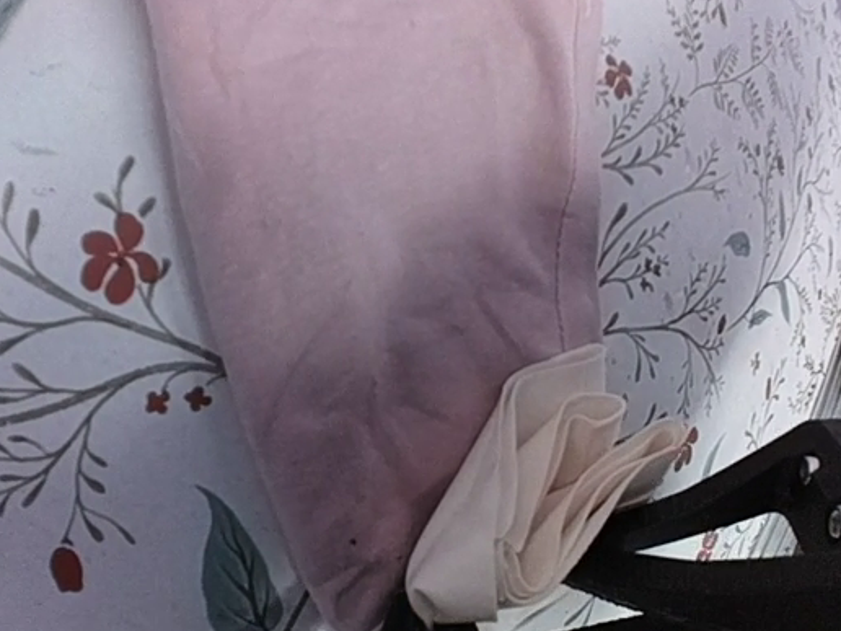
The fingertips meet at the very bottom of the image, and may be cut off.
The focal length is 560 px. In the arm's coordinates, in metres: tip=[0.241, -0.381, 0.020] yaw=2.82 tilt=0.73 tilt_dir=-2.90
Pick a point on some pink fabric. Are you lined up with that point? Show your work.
Pink fabric: pixel (385, 154)
Spot straight below the gripper: (398, 593)
Offset right in the picture: about -0.002 m
Offset up in the picture: about 0.084 m
Picture right, in the arm's axes = (cos(yaw), sin(yaw)) = (cos(2.82), sin(2.82)) = (-0.949, 0.316)
Picture up, in the arm's axes = (-sin(yaw), cos(yaw)) = (-0.316, -0.949)
Move = offset right * picture right + offset up * picture up = -0.002 * (-0.949, 0.316) + 0.084 * (-0.316, -0.949) = (-0.025, -0.080) m
Goal = tip + move = (0.241, -0.381) + (-0.025, -0.080) = (0.216, -0.461) m
Distance to move = sqrt((-0.025)^2 + (-0.080)^2) = 0.084 m
Lined up (within 0.02 m)? 0.084 >= 0.02, so no
